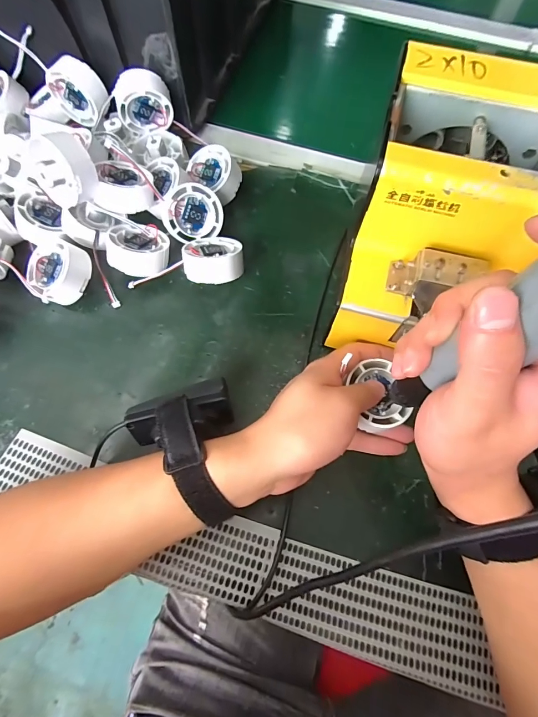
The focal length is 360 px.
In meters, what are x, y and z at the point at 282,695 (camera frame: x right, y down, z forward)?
(0.013, 0.339, 0.358)

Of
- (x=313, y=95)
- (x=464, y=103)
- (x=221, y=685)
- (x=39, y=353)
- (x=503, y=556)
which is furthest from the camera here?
(x=313, y=95)

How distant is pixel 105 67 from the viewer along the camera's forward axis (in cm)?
37.9

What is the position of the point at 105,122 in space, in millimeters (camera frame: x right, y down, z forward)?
(-174, -252, 380)

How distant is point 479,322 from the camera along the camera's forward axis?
0.439 ft

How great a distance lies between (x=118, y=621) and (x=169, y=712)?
26.55 inches

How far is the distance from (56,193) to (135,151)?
0.369 ft

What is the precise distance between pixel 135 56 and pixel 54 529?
0.42 metres

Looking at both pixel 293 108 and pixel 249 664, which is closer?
pixel 249 664

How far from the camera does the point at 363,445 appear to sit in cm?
28.2

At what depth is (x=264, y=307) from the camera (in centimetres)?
33.0

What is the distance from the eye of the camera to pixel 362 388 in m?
0.24

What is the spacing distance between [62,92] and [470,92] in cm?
38.3

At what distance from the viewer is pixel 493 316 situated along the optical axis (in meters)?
0.13

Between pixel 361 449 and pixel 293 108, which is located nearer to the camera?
pixel 361 449

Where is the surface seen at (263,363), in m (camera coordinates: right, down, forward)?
(-0.005, 0.005, 0.315)

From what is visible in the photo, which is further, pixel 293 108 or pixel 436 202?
pixel 293 108

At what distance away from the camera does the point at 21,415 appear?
29.2 cm

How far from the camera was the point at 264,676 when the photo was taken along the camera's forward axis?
0.37m

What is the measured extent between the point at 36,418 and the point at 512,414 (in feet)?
1.08

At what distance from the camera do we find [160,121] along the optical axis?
0.38 metres

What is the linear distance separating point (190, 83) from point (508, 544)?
18.90 inches

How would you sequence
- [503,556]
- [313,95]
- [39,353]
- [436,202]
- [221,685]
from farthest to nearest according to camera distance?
[313,95] → [221,685] → [39,353] → [436,202] → [503,556]
